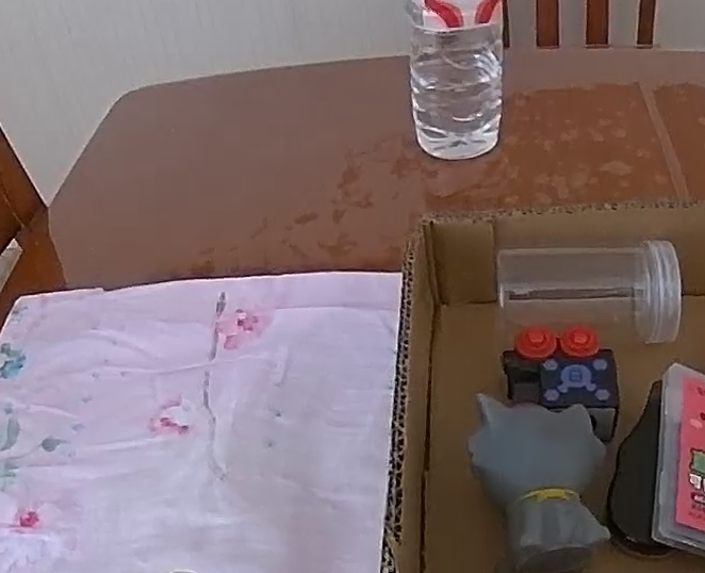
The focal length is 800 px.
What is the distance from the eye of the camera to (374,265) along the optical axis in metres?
0.483

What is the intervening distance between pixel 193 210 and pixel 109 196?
0.282 ft

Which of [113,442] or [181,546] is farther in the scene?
[113,442]

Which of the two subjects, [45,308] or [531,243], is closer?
[531,243]

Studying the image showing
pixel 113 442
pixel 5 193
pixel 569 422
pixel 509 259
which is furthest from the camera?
pixel 5 193

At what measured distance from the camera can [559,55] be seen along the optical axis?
655 millimetres

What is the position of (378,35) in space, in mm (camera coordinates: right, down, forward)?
(35, -435, 1329)

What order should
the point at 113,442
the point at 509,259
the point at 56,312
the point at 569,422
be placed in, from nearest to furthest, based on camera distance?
the point at 569,422 → the point at 509,259 → the point at 113,442 → the point at 56,312

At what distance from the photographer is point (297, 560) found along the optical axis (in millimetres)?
337

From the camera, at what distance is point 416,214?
515 millimetres

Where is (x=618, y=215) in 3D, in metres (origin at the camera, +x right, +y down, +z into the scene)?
(0.131, -0.037, 0.379)

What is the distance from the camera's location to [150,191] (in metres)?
0.590

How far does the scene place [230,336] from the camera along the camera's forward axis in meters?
0.450

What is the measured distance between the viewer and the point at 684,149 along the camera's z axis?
53.1 cm

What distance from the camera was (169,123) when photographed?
66.5 centimetres

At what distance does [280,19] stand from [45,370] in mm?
1005

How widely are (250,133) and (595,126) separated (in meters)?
0.267

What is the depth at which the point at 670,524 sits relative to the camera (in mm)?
275

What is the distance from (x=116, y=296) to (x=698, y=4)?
1.133 metres

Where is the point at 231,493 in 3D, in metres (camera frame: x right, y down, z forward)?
(-0.059, 0.097, 0.369)

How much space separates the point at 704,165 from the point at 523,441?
12.42 inches

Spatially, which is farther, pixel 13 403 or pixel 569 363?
pixel 13 403

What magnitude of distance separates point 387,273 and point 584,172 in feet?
0.532
